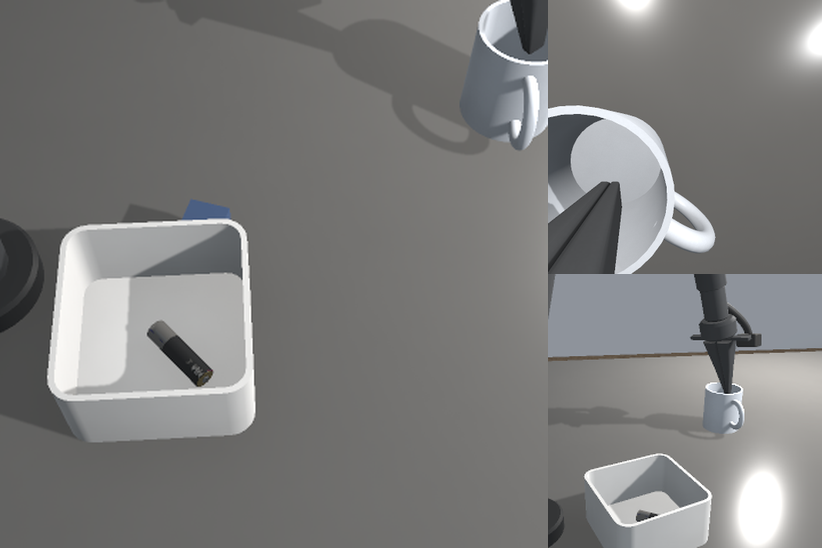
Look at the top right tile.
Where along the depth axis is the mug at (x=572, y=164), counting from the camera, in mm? About 143 millimetres
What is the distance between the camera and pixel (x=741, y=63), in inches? About 6.3 inches
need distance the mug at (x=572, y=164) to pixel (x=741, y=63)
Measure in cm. About 15.1 centimetres
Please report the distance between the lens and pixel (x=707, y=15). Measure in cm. About 15.2 centimetres
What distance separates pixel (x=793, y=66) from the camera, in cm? About 16.6 centimetres
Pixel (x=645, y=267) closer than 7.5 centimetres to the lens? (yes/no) No
